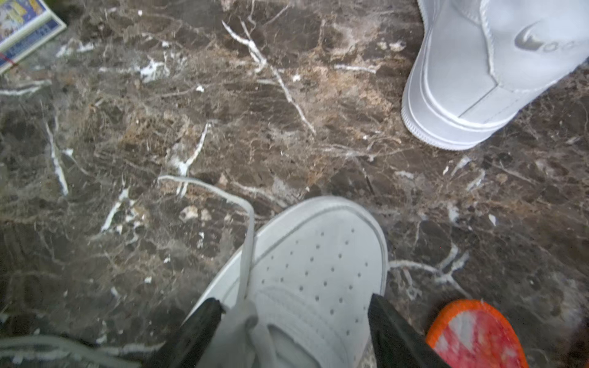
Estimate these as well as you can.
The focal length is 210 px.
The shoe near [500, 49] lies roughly 16 cm from the fingertips.
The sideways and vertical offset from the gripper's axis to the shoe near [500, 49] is 11 cm right and 10 cm up.
